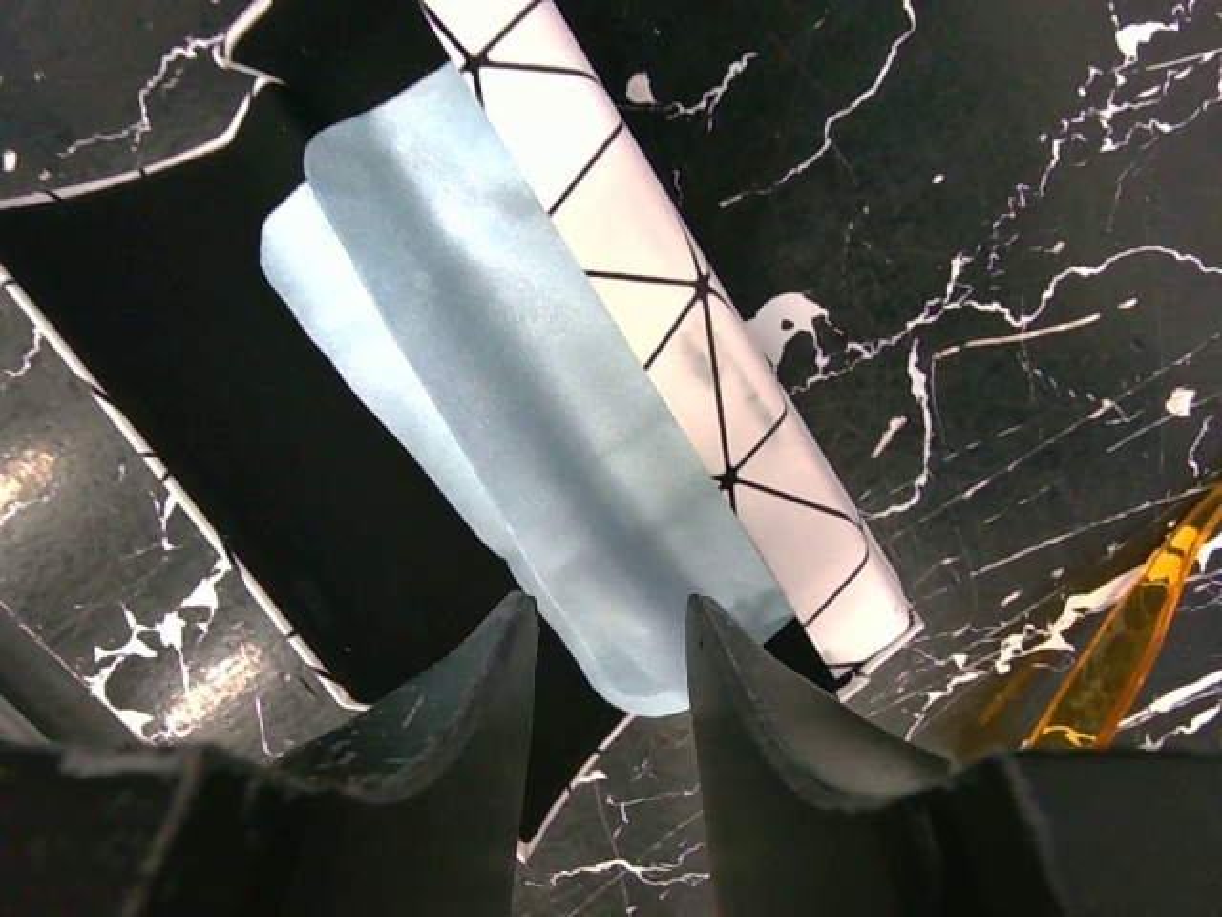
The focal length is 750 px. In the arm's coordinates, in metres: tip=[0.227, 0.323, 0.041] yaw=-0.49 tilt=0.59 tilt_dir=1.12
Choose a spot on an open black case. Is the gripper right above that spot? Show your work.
Open black case: at (210, 421)
Spot straight below the gripper: (612, 538)
Gap right in the picture ≈ -0.074 m
Gap up in the picture ≈ 0.031 m
Picture right, in the arm's axes = (cos(yaw), sin(yaw)) = (cos(-0.49), sin(-0.49)) = (0.882, -0.471)
Picture up, in the arm's axes = (-sin(yaw), cos(yaw)) = (0.471, 0.882)
Move = gap right × picture right + gap up × picture up = -0.074 × (0.882, -0.471) + 0.031 × (0.471, 0.882) = (-0.051, 0.062) m
Goal = tip + move = (0.227, 0.323) + (-0.051, 0.062) = (0.176, 0.385) m
Distance to move = √((-0.051)² + 0.062²) = 0.080 m
Lined up (within 0.02 m)? 0.080 ≥ 0.02, so no
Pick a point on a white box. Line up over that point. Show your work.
White box: at (669, 325)
Spot straight below the gripper: (612, 538)
Gap right in the picture ≈ 0.012 m
Gap up in the picture ≈ 0.048 m
Picture right, in the arm's axes = (cos(yaw), sin(yaw)) = (cos(-0.49), sin(-0.49)) = (0.882, -0.471)
Picture up, in the arm's axes = (-sin(yaw), cos(yaw)) = (0.471, 0.882)
Move = gap right × picture right + gap up × picture up = 0.012 × (0.882, -0.471) + 0.048 × (0.471, 0.882) = (0.033, 0.037) m
Goal = tip + move = (0.227, 0.323) + (0.033, 0.037) = (0.260, 0.360) m
Distance to move = √(0.033² + 0.037²) = 0.050 m
Lined up to begin with (within 0.02 m)? 0.050 ≥ 0.02, so no
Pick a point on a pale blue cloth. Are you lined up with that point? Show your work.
Pale blue cloth: at (516, 402)
Spot straight below the gripper: (612, 538)
Gap right in the picture ≈ -0.020 m
Gap up in the picture ≈ 0.030 m
Picture right, in the arm's axes = (cos(yaw), sin(yaw)) = (cos(-0.49), sin(-0.49)) = (0.882, -0.471)
Picture up, in the arm's axes = (-sin(yaw), cos(yaw)) = (0.471, 0.882)
Move = gap right × picture right + gap up × picture up = -0.020 × (0.882, -0.471) + 0.030 × (0.471, 0.882) = (-0.004, 0.036) m
Goal = tip + move = (0.227, 0.323) + (-0.004, 0.036) = (0.223, 0.359) m
Distance to move = √((-0.004)² + 0.036²) = 0.036 m
Lined up (within 0.02 m)? 0.036 ≥ 0.02, so no
